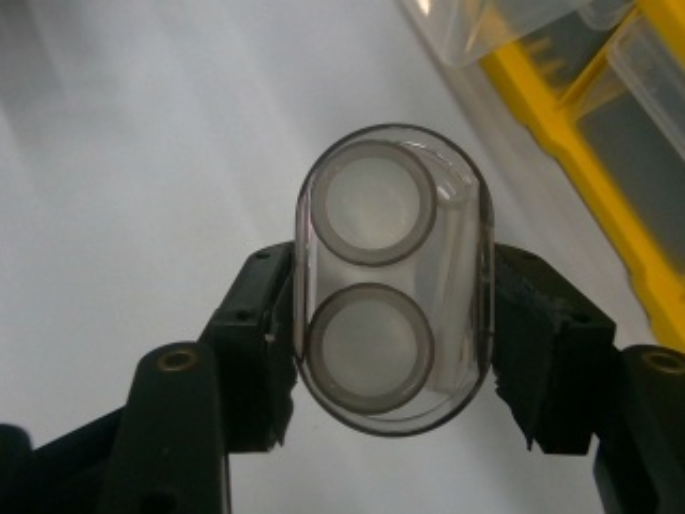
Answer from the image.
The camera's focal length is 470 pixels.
What's the spatial distance between the spot at pixel (43,339) and the spot at pixel (362,84) (mm)?
Answer: 248
What's the spatial distance between the spot at pixel (442,215) and the spot at pixel (581,234) (mm)?
Answer: 229
What's the spatial distance between the spot at pixel (195,84) and the spot at pixel (638,202) (mm)?
Answer: 270
Quick one: depth of the spot at pixel (195,84) (mm)?
Answer: 301
Which is closest to the camera between the spot at pixel (442,215) and the spot at pixel (43,339)?
Answer: spot at pixel (442,215)
How far away does the spot at pixel (581,234) sit from the point where this was shot (mm)?
Answer: 271
Can you tell me whether the spot at pixel (668,249) or the spot at pixel (362,84) is closer to the camera?
Answer: spot at pixel (668,249)
